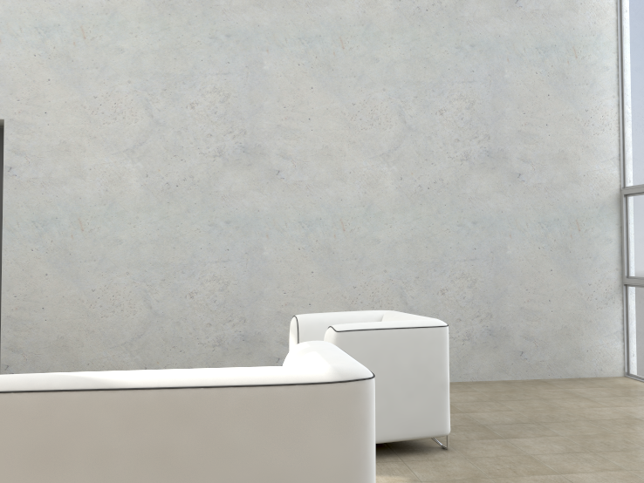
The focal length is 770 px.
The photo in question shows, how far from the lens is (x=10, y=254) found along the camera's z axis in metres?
5.92

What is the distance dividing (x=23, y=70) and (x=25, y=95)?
0.20 metres

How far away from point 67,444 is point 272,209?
13.0 feet

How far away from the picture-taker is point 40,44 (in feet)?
19.6

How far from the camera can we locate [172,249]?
610 centimetres

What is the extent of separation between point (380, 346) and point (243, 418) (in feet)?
5.65

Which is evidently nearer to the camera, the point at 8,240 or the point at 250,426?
the point at 250,426

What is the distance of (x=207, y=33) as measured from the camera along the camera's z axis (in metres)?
6.15

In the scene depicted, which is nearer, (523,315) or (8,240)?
(8,240)

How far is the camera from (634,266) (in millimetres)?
6502

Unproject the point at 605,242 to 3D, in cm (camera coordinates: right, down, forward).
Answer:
(244, 1, 662)

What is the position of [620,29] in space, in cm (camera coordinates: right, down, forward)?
(261, -186, 665)

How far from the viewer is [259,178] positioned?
6197 millimetres

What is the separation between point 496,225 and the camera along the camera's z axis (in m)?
6.48

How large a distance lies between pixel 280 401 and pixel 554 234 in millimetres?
4630

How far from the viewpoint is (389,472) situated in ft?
12.6

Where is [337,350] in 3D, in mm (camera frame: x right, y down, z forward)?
(59, 419, 2980)

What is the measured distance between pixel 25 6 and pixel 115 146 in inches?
50.2

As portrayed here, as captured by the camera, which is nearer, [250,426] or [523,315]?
[250,426]

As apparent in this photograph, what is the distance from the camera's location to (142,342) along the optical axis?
6056mm

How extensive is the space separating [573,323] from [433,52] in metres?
2.59

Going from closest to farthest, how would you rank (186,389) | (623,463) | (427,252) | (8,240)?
(186,389)
(623,463)
(8,240)
(427,252)

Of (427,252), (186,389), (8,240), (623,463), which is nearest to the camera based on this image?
(186,389)
